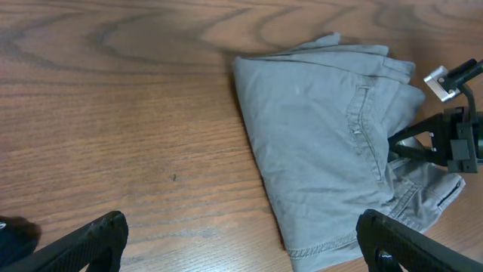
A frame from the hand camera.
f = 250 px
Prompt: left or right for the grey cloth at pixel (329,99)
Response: right

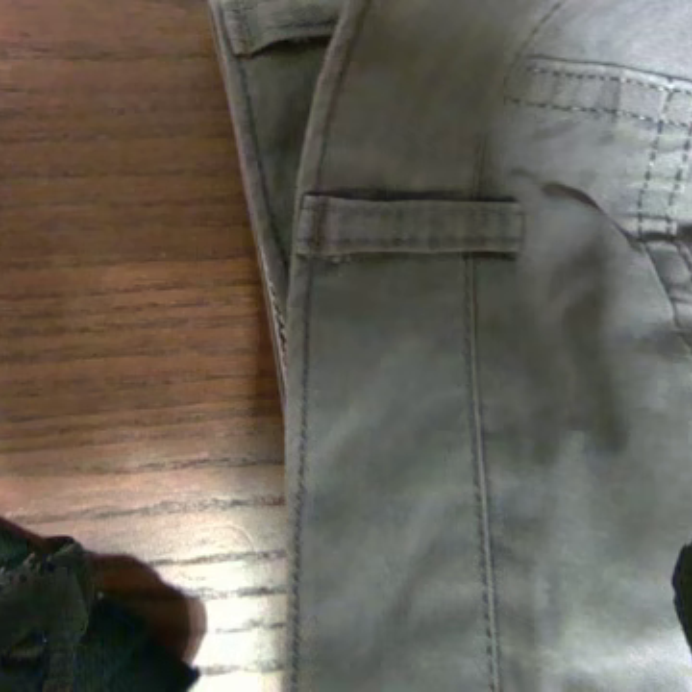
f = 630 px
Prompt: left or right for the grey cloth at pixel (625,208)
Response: right

